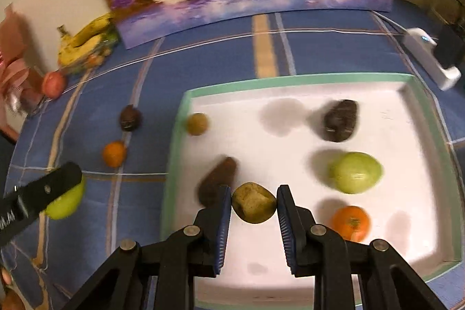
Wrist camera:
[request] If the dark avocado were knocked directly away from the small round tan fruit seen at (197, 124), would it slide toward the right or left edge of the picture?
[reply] right
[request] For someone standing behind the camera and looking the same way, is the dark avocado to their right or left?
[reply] right
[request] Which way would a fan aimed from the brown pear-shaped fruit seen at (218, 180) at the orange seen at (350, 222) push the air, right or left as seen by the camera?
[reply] right
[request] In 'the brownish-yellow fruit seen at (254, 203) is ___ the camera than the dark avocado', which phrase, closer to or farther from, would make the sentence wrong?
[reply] farther from
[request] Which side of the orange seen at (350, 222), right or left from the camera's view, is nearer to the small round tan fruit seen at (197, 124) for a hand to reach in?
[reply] left
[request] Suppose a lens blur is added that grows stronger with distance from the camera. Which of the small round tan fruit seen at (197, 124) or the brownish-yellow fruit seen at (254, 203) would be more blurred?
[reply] the small round tan fruit
